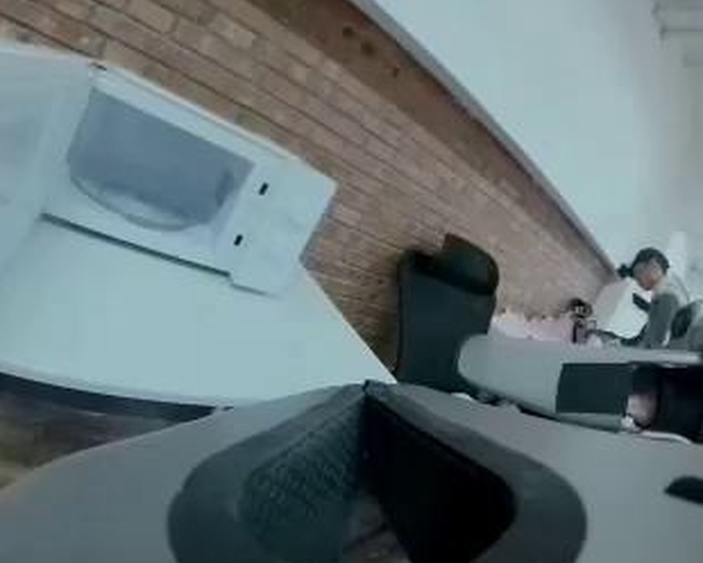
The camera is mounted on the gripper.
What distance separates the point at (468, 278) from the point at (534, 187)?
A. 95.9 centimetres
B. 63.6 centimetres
B
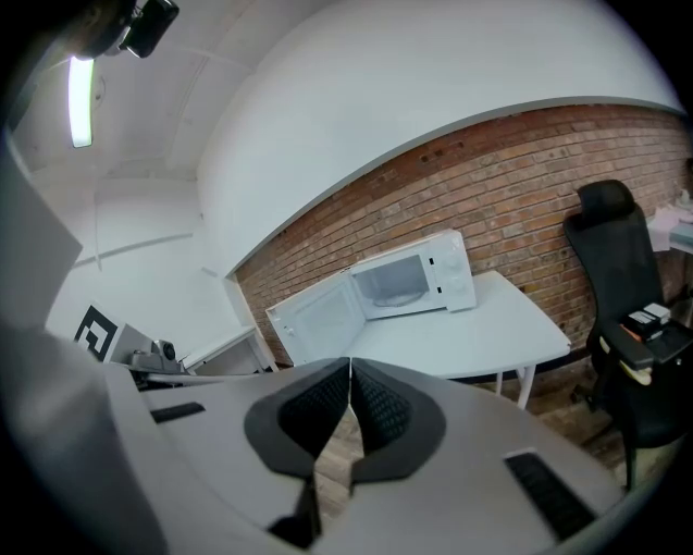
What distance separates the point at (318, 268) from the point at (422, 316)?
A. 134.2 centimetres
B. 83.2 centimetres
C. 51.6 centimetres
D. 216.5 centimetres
B
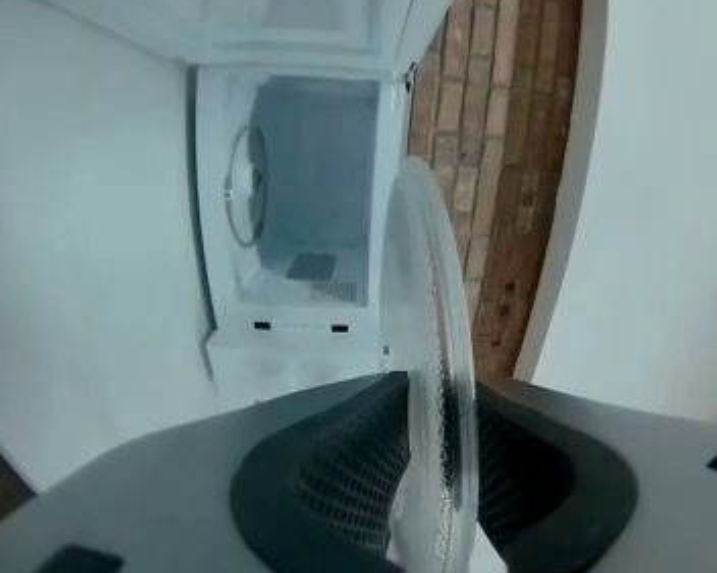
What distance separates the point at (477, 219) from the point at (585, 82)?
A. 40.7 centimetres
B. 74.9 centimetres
A
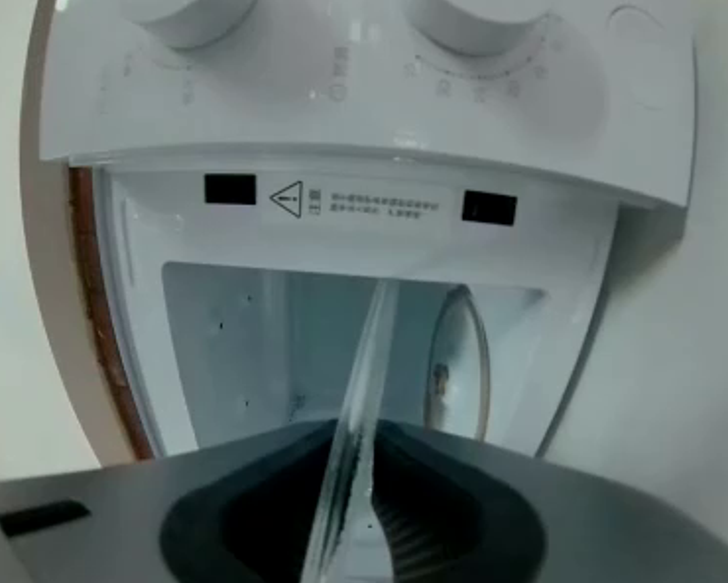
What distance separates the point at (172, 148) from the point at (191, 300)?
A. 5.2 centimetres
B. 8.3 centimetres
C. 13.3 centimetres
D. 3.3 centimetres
B
